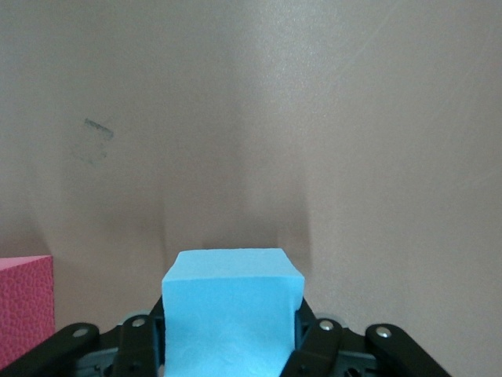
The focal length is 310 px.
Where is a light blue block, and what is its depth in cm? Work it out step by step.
Pixel: (232, 301)
Endpoints: (165, 312), (294, 312)
Size in pixels = 294 - 165 = 129 px
Real size ≈ 5.2 cm
Distance from the camera = focal length × real size / size in pixels = 310 × 5.2 / 129 = 12.5 cm
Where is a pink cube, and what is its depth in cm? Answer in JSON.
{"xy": [27, 279], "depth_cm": 16.3}
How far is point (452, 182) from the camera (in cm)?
18.7
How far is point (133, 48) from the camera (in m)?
0.188
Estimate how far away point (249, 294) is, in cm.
12.3
